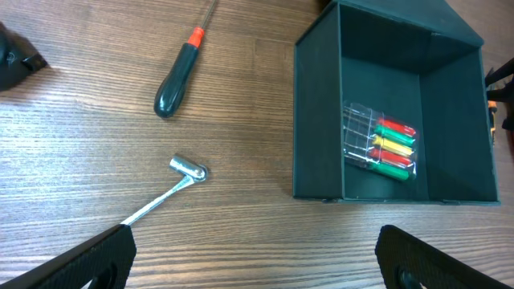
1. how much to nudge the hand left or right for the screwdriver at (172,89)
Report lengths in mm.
76 mm to the left
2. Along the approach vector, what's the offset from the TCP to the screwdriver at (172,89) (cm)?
Roughly 16.1 cm
